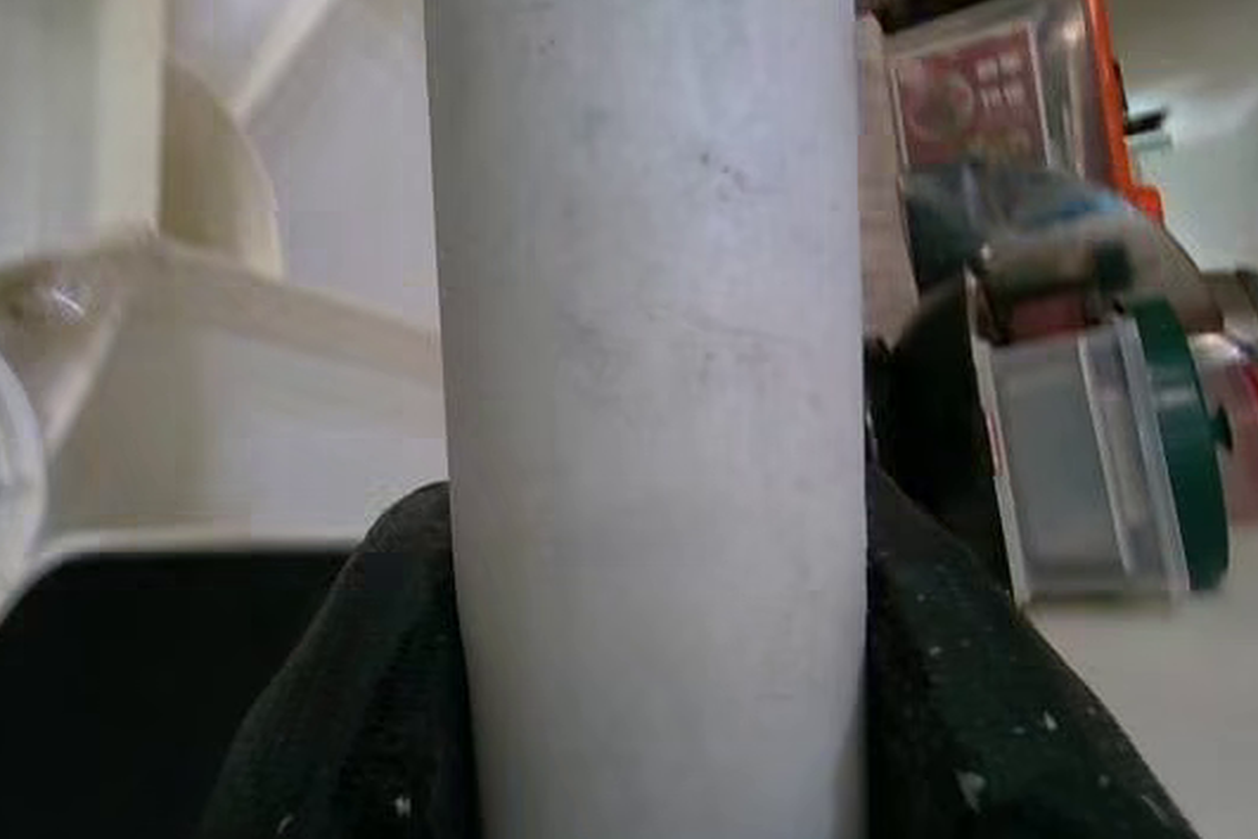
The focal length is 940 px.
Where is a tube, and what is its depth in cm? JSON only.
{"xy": [640, 378], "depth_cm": 5.8}
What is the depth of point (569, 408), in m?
0.059
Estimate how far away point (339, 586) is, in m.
0.071
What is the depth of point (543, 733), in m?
0.062
